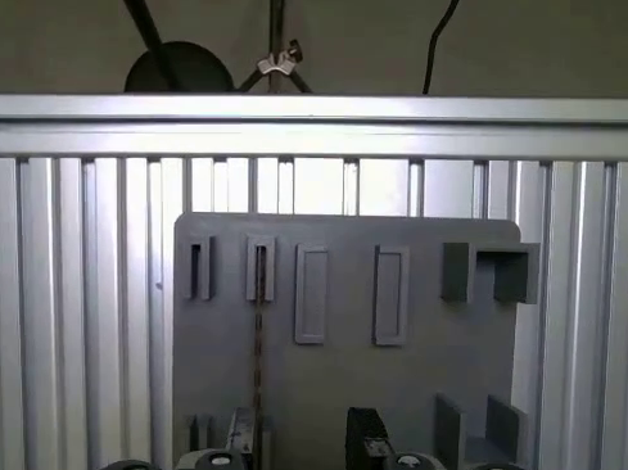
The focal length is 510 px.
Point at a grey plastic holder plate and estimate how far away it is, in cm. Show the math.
Position in the image: (362, 331)
Edge pixels: (173, 381), (510, 389)
Size in the image = sqrt((510 - 173)^2 + (389 - 381)^2) = 337 px
Actual size ≈ 20.5 cm
Depth = focal length * actual size / size in the image = 510 * 20.5 / 337 = 31.0 cm
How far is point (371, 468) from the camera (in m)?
0.122
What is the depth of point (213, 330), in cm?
30.4
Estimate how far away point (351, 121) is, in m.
0.304
